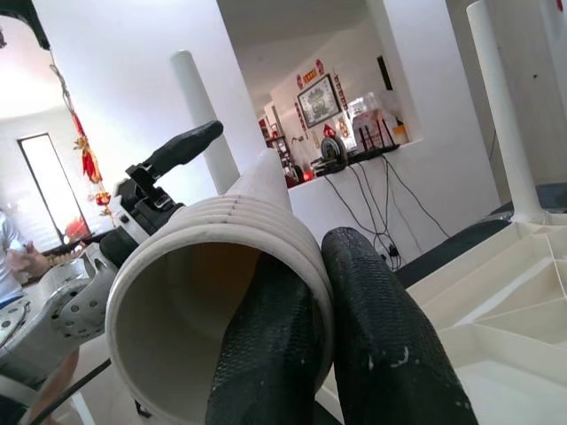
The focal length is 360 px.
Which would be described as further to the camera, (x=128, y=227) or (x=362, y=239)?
(x=128, y=227)

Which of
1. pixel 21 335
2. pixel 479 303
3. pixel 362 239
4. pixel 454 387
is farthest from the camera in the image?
pixel 479 303

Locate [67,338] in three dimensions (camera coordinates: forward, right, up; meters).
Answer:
(0.279, -0.166, -0.103)

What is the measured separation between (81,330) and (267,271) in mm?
276

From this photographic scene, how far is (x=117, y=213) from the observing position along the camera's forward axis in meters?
0.278

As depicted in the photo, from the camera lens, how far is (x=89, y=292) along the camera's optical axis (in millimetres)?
276

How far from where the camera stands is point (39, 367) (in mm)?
275

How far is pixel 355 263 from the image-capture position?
7.2cm

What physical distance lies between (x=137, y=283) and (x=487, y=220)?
770 mm

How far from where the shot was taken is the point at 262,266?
7.0 cm

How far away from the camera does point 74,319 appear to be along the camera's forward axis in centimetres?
27.5

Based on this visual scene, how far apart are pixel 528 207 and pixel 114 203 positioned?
0.601 m

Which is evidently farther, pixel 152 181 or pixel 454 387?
pixel 152 181

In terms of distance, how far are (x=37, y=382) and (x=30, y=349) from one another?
0.032 metres

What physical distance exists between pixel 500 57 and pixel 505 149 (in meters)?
0.138

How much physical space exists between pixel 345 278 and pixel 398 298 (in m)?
0.011

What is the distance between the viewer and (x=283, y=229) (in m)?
0.073

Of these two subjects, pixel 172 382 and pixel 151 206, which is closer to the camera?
pixel 172 382

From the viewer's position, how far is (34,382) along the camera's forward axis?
276 mm

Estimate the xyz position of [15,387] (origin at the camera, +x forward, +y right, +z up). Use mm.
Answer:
(265, -195, -133)

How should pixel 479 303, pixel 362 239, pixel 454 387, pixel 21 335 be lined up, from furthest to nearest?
pixel 479 303 → pixel 21 335 → pixel 362 239 → pixel 454 387

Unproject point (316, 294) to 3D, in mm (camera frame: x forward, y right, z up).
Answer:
(66, 6, -16)

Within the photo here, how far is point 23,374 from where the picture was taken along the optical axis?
0.269 m
